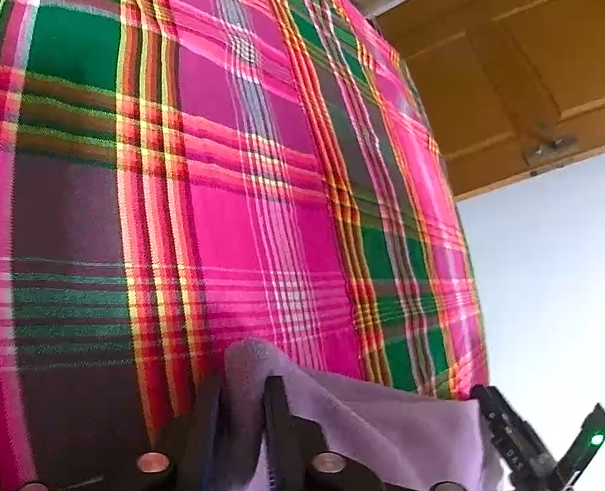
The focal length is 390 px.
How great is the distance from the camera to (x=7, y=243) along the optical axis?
0.083 meters

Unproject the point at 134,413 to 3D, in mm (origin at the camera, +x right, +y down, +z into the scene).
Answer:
(-48, 49, 98)

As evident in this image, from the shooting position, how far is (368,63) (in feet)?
1.288

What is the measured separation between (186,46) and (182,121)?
1.93 inches

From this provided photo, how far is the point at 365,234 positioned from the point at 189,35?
157 mm

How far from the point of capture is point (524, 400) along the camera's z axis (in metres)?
1.064

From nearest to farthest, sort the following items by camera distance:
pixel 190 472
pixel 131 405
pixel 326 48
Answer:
pixel 190 472 < pixel 131 405 < pixel 326 48

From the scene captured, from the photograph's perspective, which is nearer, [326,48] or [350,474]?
[350,474]

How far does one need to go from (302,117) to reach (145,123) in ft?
0.378

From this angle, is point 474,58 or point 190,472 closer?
point 190,472

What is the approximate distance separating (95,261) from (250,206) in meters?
0.077

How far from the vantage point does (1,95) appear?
0.294 feet

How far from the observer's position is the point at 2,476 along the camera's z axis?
0.204ft

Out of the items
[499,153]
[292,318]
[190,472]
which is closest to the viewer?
[190,472]

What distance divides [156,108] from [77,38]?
0.045 meters

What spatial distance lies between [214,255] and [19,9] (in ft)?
0.418

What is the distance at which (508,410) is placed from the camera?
0.332 m

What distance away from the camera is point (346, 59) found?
0.342 m

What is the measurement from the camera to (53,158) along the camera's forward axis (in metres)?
0.101

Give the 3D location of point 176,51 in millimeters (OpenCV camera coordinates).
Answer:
(-55, -92, 159)

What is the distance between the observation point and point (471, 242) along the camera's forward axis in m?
1.319

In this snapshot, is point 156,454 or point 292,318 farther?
point 292,318

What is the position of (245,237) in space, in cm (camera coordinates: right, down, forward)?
(-2.3, -0.3, 15.9)
